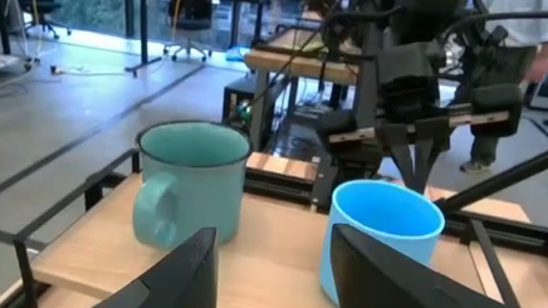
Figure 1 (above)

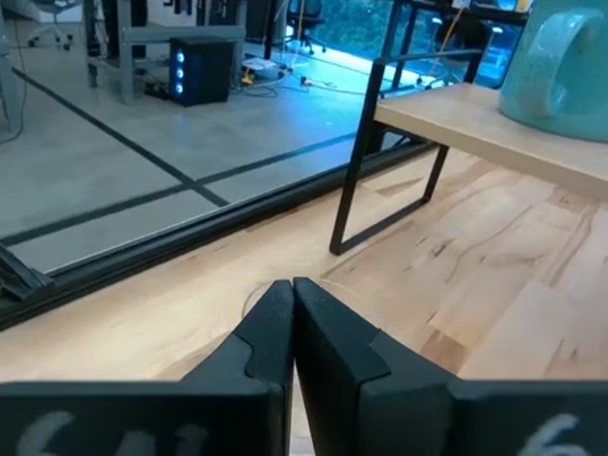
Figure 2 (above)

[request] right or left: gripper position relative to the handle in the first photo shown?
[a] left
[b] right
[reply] b
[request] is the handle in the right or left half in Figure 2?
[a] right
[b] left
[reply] a
